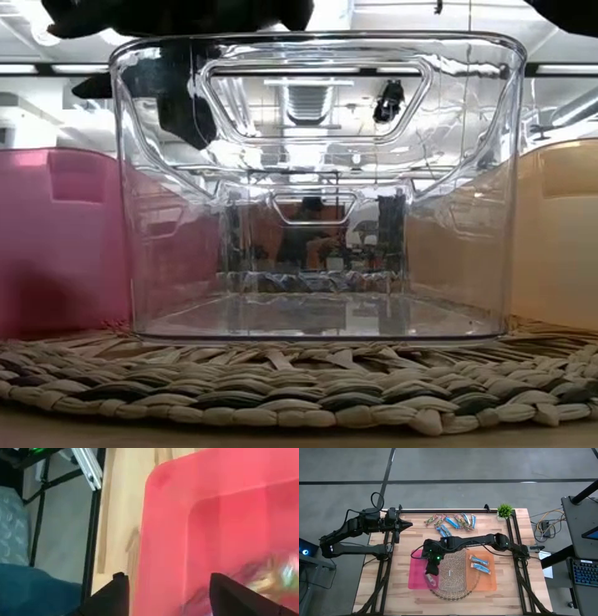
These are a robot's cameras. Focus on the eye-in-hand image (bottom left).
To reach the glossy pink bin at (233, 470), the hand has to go right.
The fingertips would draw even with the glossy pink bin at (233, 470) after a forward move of 15 cm.
